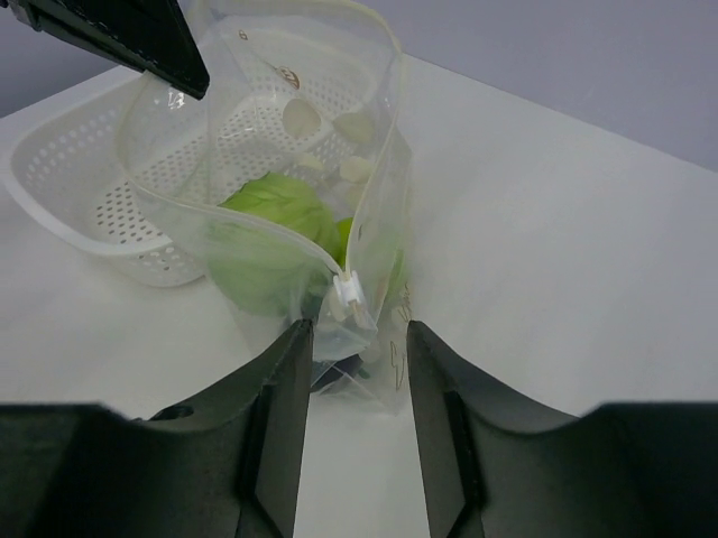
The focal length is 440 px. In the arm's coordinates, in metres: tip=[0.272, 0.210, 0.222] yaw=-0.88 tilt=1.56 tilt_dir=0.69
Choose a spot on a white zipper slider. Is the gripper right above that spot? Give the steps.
White zipper slider: at (349, 296)
Where the gripper would land: (365, 487)
Gap right in the image ≈ -0.003 m
Gap up in the image ≈ 0.021 m
Image right, in the arm's axes = (cos(yaw), sin(yaw)) = (cos(-0.88), sin(-0.88)) = (0.637, -0.771)
Image up, in the arm's axes = (-sin(yaw), cos(yaw)) = (0.771, 0.637)
Move = gap right * image right + gap up * image up = -0.003 * (0.637, -0.771) + 0.021 * (0.771, 0.637) = (0.014, 0.016) m
Target = tip + move = (0.272, 0.210) + (0.014, 0.016) = (0.286, 0.226) m
Length of the move = sqrt(0.014^2 + 0.016^2) = 0.021 m
Lined up (within 0.02 m)? 0.021 >= 0.02, so no
